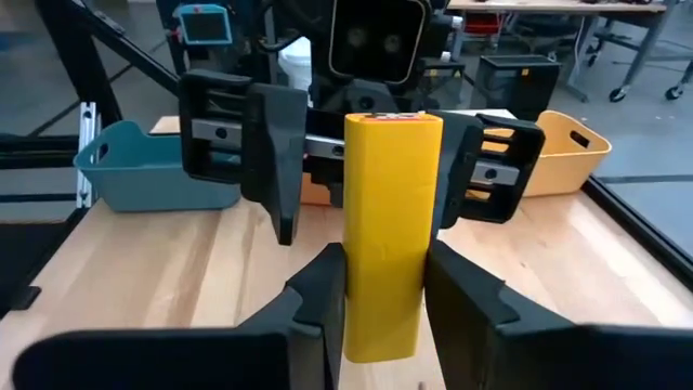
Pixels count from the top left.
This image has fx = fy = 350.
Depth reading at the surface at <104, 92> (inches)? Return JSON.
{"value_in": 19.6}

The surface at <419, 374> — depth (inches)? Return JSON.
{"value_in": 12.0}

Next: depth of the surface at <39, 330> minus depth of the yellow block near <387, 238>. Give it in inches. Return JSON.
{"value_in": 9.3}

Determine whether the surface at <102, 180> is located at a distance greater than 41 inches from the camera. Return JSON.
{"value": false}

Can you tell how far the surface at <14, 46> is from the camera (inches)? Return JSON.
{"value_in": 136.6}

